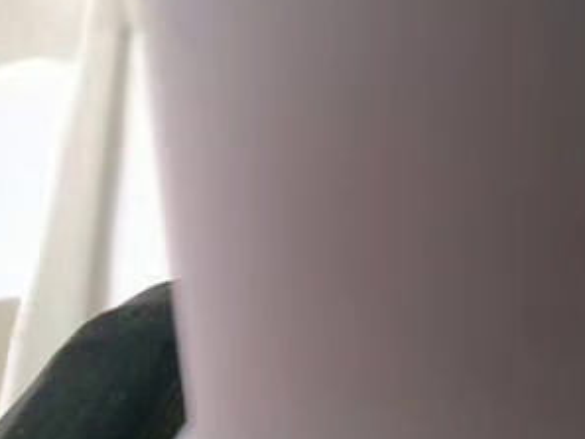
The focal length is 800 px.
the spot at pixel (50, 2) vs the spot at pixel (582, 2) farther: spot at pixel (50, 2)
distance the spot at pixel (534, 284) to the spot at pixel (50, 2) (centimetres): 27.2
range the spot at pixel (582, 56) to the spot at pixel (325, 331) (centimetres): 2.2
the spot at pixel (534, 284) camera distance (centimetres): 4.0
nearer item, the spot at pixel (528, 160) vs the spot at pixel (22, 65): spot at pixel (528, 160)
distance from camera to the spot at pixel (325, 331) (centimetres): 4.9
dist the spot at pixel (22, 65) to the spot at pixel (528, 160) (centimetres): 26.6
